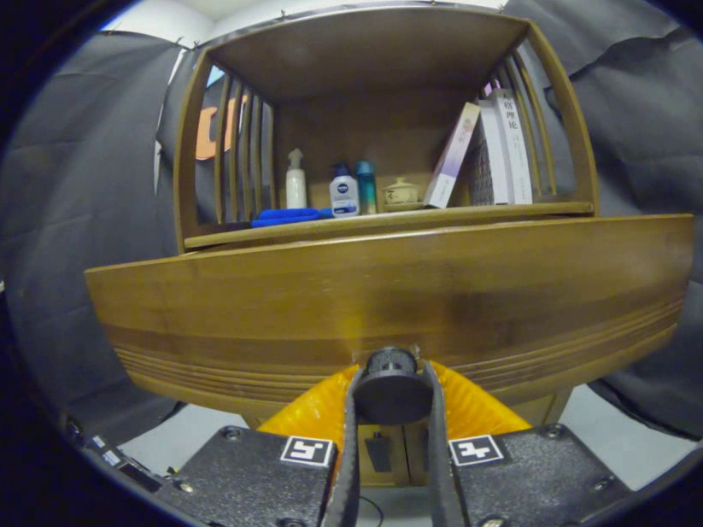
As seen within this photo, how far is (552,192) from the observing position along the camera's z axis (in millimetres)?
319

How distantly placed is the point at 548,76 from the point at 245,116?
0.561m

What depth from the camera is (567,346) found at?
13.4 centimetres

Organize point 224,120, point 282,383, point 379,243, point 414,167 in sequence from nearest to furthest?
point 379,243 → point 282,383 → point 224,120 → point 414,167

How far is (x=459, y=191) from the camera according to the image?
1.866ft

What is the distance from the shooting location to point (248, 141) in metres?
0.488

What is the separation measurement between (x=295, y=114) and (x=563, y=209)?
2.104 feet

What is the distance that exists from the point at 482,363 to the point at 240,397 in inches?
6.70

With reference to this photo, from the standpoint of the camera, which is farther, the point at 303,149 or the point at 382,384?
the point at 303,149

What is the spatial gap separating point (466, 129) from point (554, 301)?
15.92 inches

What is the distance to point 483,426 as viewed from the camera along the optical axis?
7.2cm

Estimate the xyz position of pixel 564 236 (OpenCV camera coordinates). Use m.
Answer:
(0.122, -0.018, 0.124)

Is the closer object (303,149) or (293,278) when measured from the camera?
(293,278)

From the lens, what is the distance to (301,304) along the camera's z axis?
150 millimetres

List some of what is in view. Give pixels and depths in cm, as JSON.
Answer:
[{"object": "drawer", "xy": [391, 305], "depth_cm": 14.3}, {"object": "slatted wooden hutch", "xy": [374, 57], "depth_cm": 38.6}, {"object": "small lidded pot", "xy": [401, 194], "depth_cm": 52.3}, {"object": "small blue-capped bottle", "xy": [344, 191], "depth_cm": 57.8}, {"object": "white pump bottle", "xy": [295, 181], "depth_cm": 59.1}, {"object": "dark round knob", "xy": [393, 388], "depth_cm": 10.5}]

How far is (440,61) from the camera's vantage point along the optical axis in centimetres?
38.2

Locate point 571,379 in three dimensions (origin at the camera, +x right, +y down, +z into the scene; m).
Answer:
(0.155, 0.102, 0.134)

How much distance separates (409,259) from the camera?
137 millimetres
